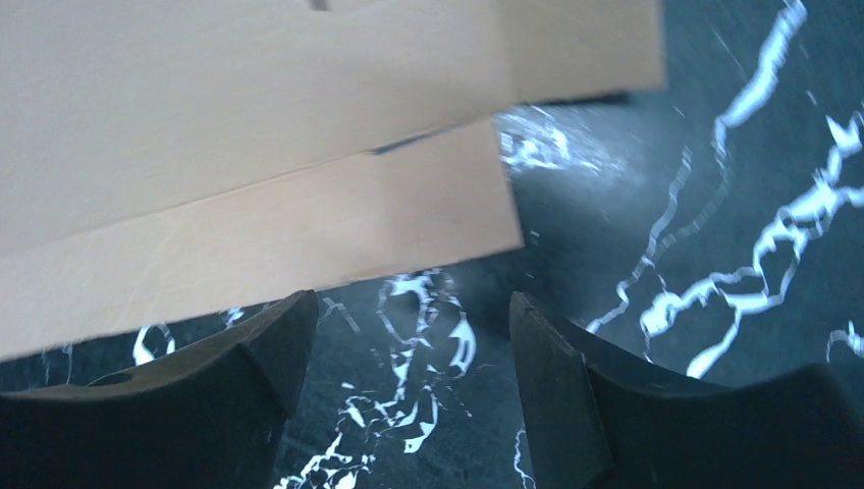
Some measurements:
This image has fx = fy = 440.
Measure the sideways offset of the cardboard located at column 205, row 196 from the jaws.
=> Relative to the jaws, the side-to-side position of the cardboard is 10.8 centimeters to the left.
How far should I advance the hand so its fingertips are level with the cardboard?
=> Ignoring sideways offset, the cardboard is ahead of the fingertips along the tool axis by 8.5 centimeters.
